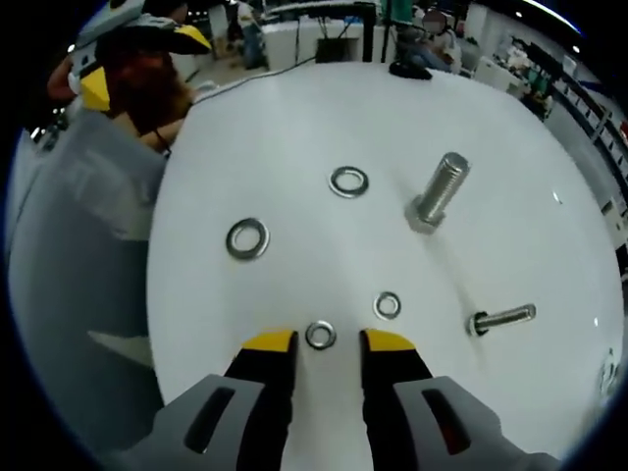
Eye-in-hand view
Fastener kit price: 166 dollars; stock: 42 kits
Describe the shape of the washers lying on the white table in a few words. Flat, round rings
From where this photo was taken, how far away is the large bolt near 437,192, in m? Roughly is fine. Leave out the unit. 0.12
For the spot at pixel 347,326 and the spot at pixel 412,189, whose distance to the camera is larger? spot at pixel 412,189
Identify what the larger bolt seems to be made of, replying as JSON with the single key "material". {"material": "metal"}
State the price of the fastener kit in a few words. 166 dollars
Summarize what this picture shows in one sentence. A gripper with yellow-tipped fingers is held over a white table scattered with metal rings and bolts, with a busy indoor workspace in the background.
